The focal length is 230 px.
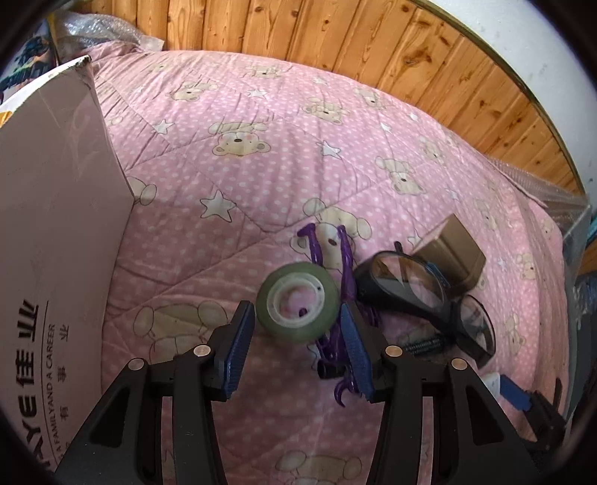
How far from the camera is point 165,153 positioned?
0.17 meters

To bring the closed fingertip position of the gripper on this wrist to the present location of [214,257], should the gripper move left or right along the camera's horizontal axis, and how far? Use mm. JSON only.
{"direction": "left", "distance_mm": 53}

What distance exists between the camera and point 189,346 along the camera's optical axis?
11.5 cm

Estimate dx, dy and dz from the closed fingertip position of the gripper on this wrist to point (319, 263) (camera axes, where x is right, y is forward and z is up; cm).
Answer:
(1.8, 2.5, 2.2)

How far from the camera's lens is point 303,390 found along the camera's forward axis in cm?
11.7

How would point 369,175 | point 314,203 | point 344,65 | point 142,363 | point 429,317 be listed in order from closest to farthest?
point 142,363 → point 429,317 → point 314,203 → point 369,175 → point 344,65

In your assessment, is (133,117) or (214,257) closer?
(214,257)

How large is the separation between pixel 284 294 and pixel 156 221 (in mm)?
107

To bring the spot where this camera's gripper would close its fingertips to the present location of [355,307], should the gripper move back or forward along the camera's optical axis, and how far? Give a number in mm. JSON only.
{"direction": "back", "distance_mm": 25}

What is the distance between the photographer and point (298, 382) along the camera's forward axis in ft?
0.39

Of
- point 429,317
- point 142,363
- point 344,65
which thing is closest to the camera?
point 142,363

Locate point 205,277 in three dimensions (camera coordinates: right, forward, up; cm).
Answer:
(-5.7, 13.7, -2.1)

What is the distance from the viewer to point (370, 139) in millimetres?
254

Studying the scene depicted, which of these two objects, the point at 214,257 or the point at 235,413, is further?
the point at 214,257

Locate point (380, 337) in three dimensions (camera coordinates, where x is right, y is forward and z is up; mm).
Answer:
(36, 83, -38)

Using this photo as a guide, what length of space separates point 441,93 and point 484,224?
1.047 ft

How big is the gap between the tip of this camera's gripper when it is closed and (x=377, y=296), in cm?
5.6

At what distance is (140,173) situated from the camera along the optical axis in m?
0.16

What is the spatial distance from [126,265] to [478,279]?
0.26m

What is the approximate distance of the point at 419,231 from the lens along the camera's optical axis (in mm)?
199

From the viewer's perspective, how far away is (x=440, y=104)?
0.36 meters

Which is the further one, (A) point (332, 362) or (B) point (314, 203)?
(B) point (314, 203)

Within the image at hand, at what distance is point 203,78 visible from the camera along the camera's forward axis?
253mm

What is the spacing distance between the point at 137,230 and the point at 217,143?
0.11 m

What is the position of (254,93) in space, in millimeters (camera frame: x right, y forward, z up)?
(-53, 253, 205)

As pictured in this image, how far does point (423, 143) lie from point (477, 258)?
9.31 inches

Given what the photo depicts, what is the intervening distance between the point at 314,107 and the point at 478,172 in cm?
34.3
